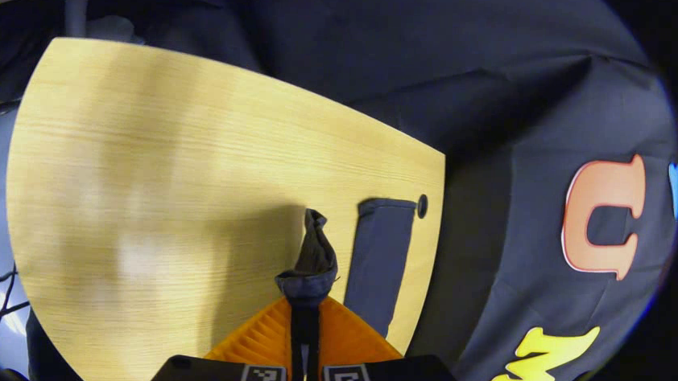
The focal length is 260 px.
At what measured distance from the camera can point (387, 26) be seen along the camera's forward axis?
51.8cm

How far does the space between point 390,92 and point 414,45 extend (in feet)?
0.63

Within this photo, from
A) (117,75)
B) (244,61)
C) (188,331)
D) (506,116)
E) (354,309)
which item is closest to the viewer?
(117,75)

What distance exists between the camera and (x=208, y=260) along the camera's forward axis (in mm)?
205

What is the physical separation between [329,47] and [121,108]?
2.059ft

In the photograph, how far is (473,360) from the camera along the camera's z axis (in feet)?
1.67

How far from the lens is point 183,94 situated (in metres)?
0.17

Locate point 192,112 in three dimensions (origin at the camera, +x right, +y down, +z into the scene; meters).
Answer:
(-0.122, -0.076, 0.185)

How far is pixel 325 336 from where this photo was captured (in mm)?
94

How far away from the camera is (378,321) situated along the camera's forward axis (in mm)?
457

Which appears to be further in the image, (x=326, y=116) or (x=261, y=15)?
(x=261, y=15)

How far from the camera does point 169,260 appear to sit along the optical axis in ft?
0.58

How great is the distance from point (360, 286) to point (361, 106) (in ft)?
2.01

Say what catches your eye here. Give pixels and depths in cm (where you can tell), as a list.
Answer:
- light wooden table (159, 204): 16.9 cm
- cuff (311, 260)

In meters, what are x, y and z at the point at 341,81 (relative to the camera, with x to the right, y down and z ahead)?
(0.014, -0.366, 0.701)

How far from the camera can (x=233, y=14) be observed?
0.58 metres

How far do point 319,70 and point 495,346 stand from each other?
40.52 inches

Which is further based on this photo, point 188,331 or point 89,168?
point 188,331
